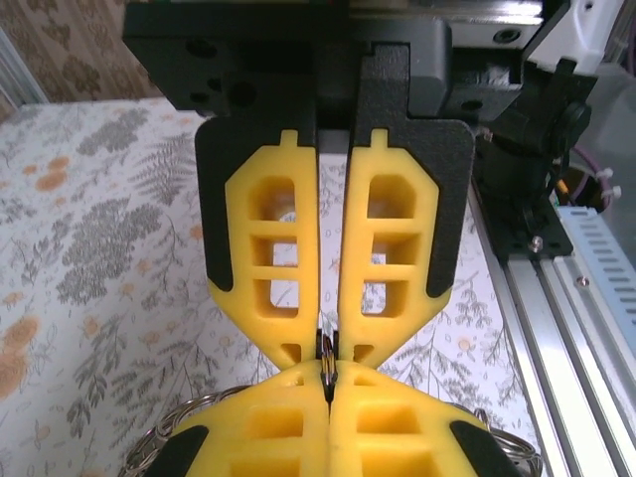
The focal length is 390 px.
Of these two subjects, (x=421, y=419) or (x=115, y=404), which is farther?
(x=115, y=404)

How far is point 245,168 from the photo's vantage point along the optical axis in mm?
85

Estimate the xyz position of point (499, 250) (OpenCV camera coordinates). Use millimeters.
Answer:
(171, 11, 370)

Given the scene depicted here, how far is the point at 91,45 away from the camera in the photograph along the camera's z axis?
2.119 feet

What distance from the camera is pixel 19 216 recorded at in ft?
1.547

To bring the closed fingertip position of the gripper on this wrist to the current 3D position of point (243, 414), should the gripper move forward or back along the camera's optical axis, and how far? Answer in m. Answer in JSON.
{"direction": "back", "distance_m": 0.025}

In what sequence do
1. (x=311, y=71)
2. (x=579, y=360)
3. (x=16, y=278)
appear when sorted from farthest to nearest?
1. (x=16, y=278)
2. (x=579, y=360)
3. (x=311, y=71)

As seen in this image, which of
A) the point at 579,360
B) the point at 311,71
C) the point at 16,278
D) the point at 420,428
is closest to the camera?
the point at 420,428

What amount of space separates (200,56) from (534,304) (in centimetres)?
34.4

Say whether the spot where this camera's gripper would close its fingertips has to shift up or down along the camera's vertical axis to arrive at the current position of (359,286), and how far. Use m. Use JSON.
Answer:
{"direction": "up", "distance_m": 0.023}

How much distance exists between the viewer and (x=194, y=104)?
0.113 m

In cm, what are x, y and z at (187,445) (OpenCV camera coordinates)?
(-2.0, 3.1, 5.8)

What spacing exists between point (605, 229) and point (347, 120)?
389 millimetres

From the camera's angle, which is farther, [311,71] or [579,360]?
[579,360]

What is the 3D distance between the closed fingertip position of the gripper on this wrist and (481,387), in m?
0.245

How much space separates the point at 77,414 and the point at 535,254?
41.9cm

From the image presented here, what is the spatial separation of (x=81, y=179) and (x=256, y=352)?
1.210 ft

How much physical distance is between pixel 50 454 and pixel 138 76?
24.19 inches

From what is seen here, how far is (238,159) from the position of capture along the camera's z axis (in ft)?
0.279

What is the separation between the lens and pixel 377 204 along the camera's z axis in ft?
0.316

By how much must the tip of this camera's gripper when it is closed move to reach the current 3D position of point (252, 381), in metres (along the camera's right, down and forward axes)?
(-0.057, 0.080, 0.216)

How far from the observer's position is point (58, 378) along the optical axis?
12.74 inches

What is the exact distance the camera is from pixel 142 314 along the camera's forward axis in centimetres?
36.0

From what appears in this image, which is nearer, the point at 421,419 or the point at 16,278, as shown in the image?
the point at 421,419

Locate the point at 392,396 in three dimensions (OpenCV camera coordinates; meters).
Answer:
(0.013, 0.029, 0.072)

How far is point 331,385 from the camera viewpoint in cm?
7.8

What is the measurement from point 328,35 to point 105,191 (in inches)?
19.48
